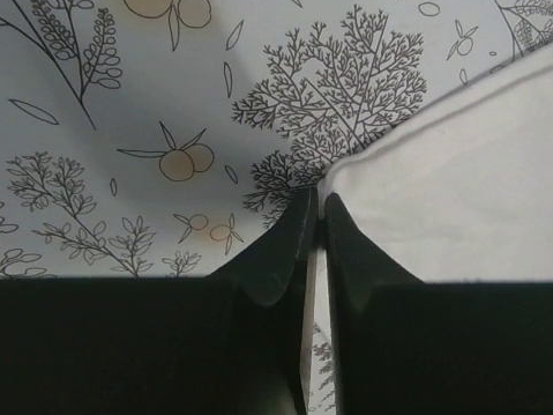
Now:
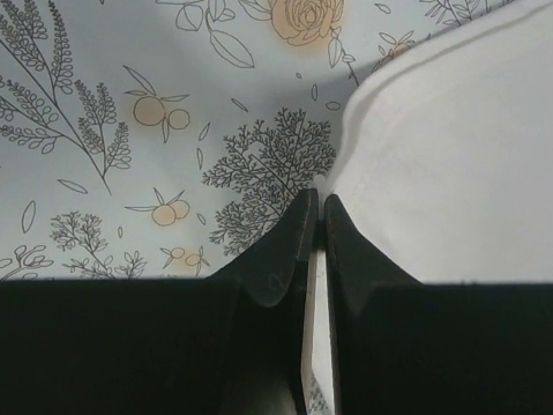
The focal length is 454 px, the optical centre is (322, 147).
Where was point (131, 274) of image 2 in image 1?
[133, 249]
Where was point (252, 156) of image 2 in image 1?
[306, 82]
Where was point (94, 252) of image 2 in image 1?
[77, 215]
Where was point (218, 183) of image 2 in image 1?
[256, 121]
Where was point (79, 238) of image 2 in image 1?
[52, 194]
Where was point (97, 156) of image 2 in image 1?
[68, 64]
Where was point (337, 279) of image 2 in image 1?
on the gripper
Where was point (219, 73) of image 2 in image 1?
out of view
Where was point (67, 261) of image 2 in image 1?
[39, 227]
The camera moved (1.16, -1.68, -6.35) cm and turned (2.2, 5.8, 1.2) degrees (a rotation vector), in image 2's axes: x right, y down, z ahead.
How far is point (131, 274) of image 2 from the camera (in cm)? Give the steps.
Match in image 1: (133, 249)
Lens distortion: small
Without the rotation = (133, 249) rotated by (-2.2, -5.8, -1.2) degrees = (77, 278)
Parallax in x = 77 - 131 = -54 px
Pixels from centre = 77 - 322 = -245 px
Depth = (focal length * move right - pixels from centre * move ahead) / parallax = (454 * 1.16 - (-245) * (-6.35)) / (-54) = (526.64 - 1555.75) / (-54) = -1029.11 / (-54) = 19.1 cm
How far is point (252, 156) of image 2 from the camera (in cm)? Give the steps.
Match in image 1: (306, 82)
Lens distortion: small
Without the rotation = (306, 82) rotated by (-2.2, -5.8, -1.2) degrees = (259, 100)
Parallax in y = 100 - 156 = -56 px
Pixels from centre = 100 - 147 = -47 px
Depth = (focal length * move down - pixels from centre * move ahead) / parallax = (454 * (-1.68) - (-47) * (-6.35)) / (-56) = (-762.72 - 298.45) / (-56) = -1061.17 / (-56) = 18.9 cm
